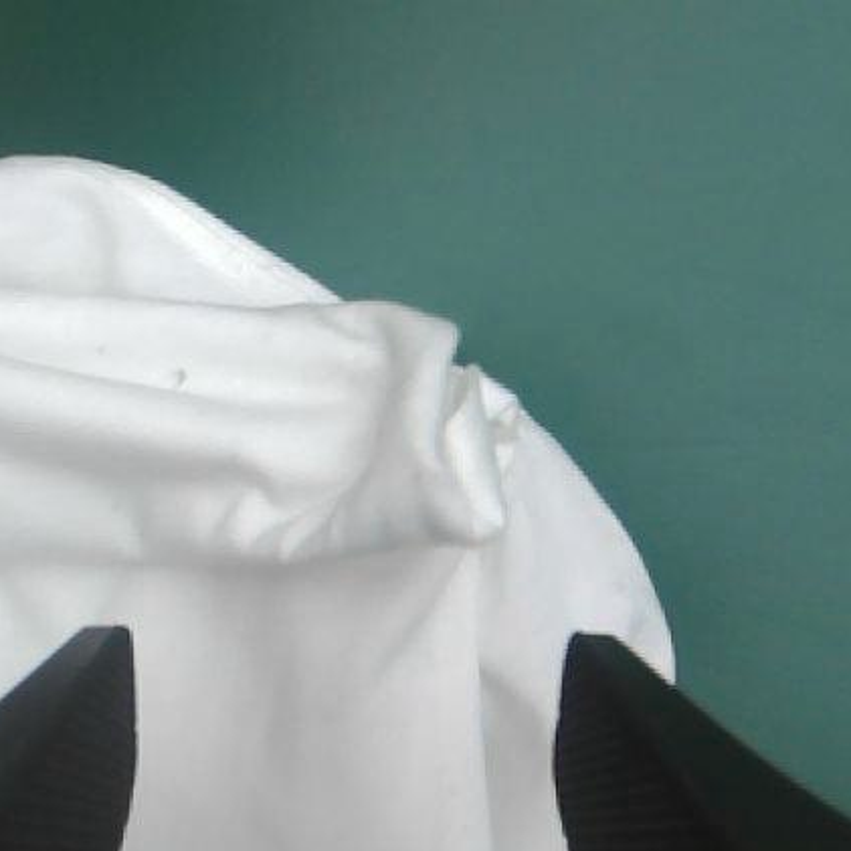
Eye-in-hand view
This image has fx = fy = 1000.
From the fingertips, how far forward (along the gripper axis) is the bunched wrinkle at pixel (429, 433), in inches? Just the number.
Answer: 1.7
Would the gripper still be short of the cloth at pixel (98, 465) after advancing 4 inches in the direction it points?
Answer: Nope.
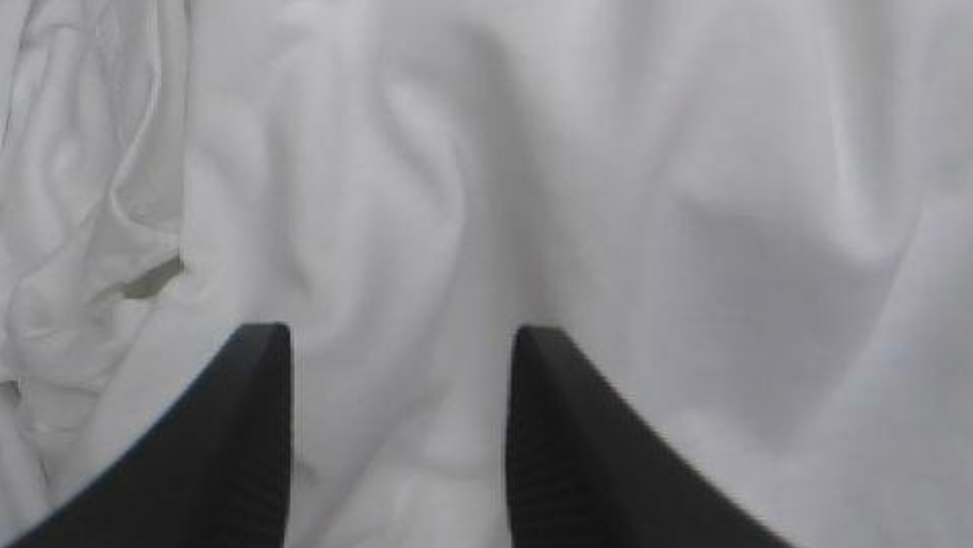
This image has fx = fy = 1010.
From the fingertips, how far forward (along the gripper axis) is the T-shirt at pixel (557, 58), in inches? Just the number.
Answer: 3.5
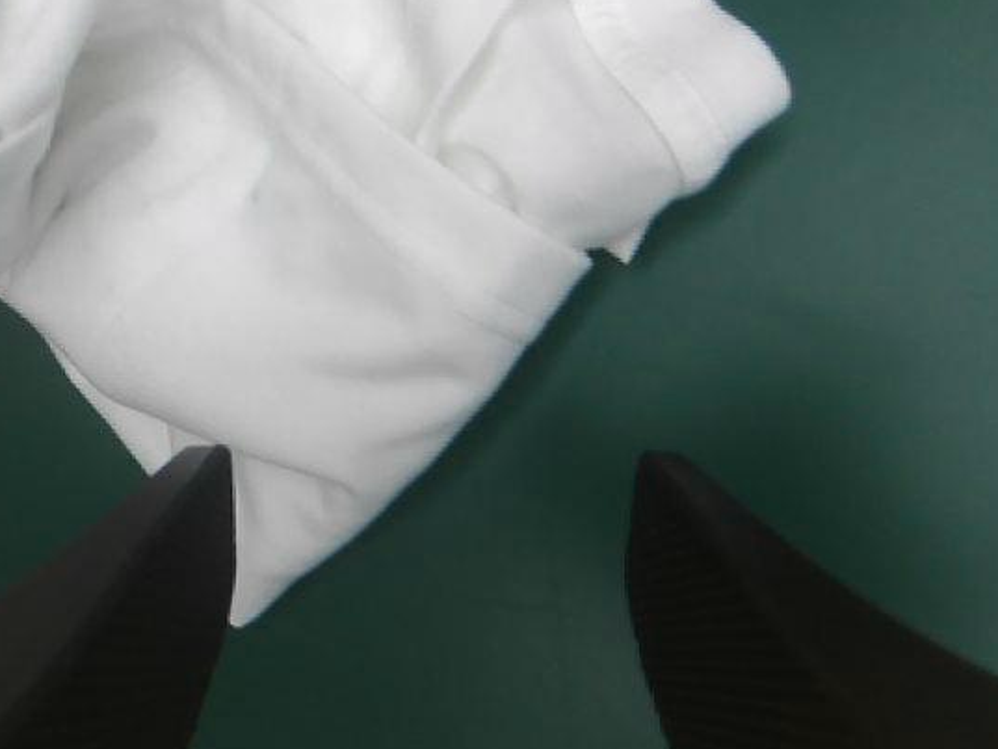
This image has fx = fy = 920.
From the fingertips, how far forward (along the gripper axis) is the sleeve hem at pixel (695, 64), in inches? Just the number.
Answer: 2.9
